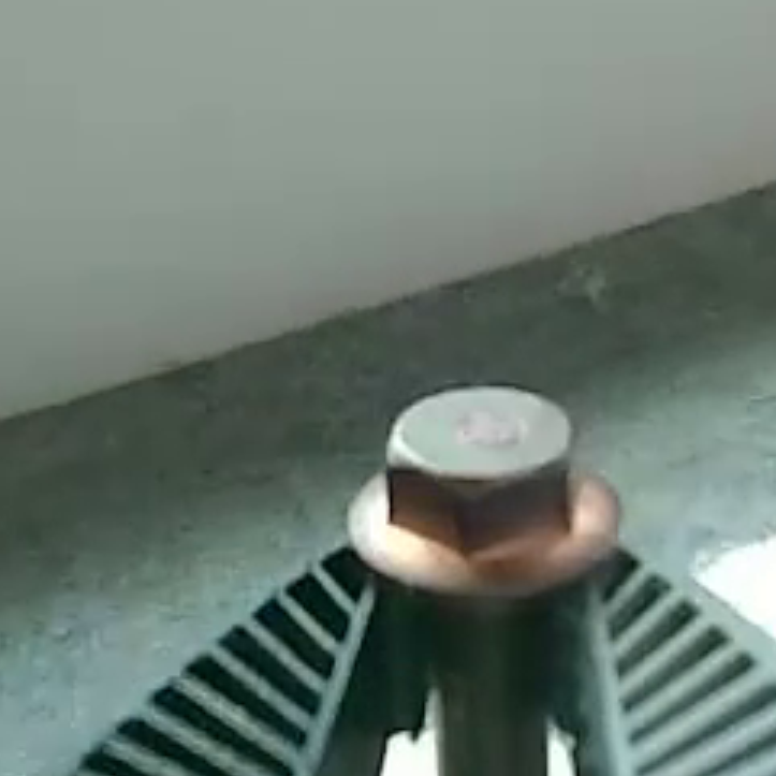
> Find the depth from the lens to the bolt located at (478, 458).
Somewhere near 107 mm.
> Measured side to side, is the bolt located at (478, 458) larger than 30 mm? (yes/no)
No
